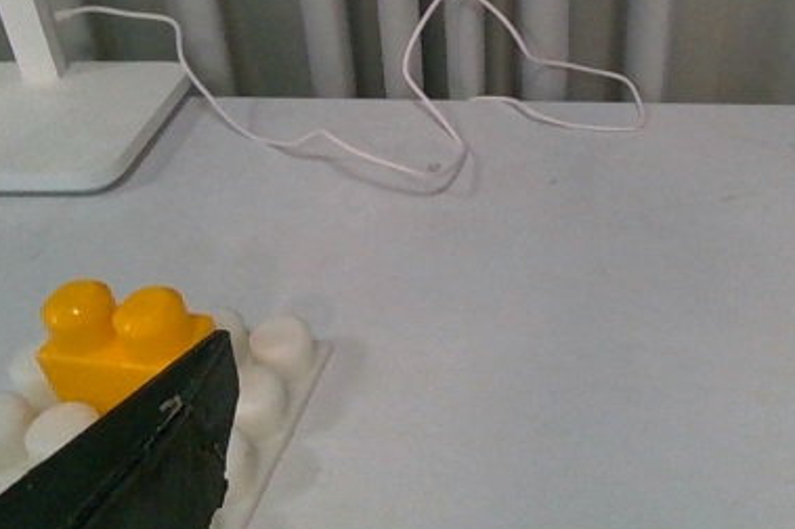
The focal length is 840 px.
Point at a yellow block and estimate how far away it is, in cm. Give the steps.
Location: (103, 349)
Edges: (48, 377), (163, 288)
Span in the image = √((163 − 48)² + (377 − 288)²) = 145 px
Physical span ≈ 5.5 cm
Distance = focal length × physical span / span in the image = 840 × 5.5 / 145 = 31.9 cm
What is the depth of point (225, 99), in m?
0.603
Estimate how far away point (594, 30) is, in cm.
62.0
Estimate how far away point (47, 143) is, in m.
0.521
